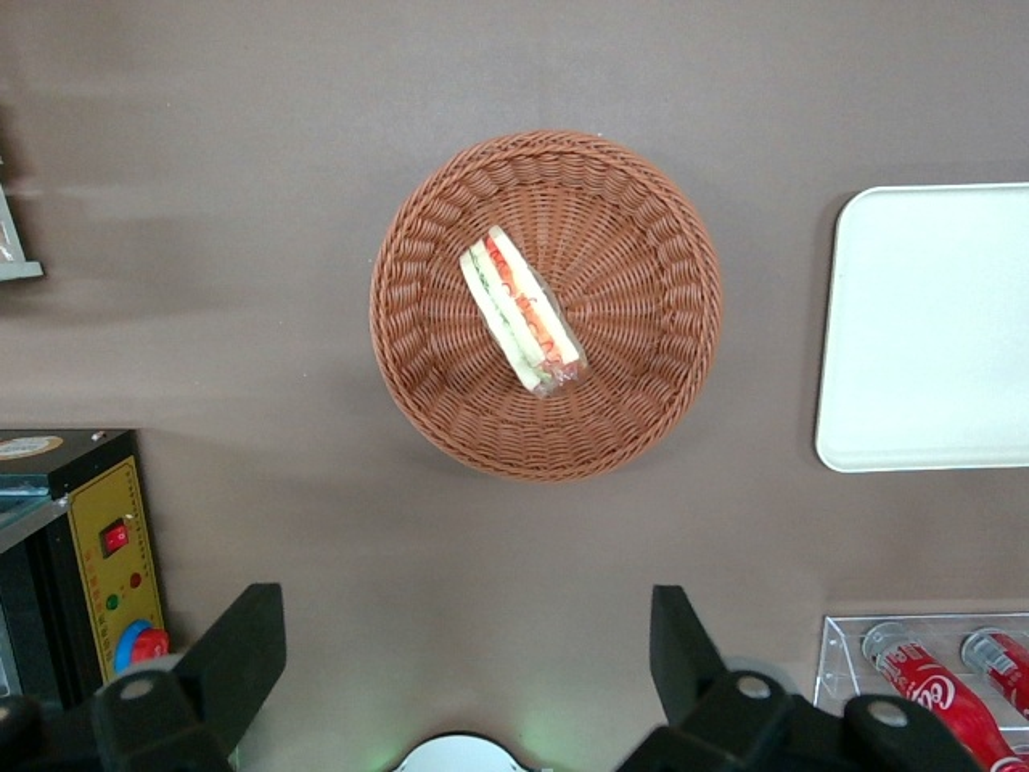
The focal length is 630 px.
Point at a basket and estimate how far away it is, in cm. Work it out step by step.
Position in the image: (658, 346)
Edges: (370, 306), (721, 306)
Apparent size = 721 - 370 = 351 px
Physical size ≈ 29.0 cm
Depth = focal length · physical size / apparent size = 630 · 29.0 / 351 = 52.1 cm
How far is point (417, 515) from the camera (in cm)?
62.7
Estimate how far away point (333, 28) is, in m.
0.51
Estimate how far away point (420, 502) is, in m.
0.62
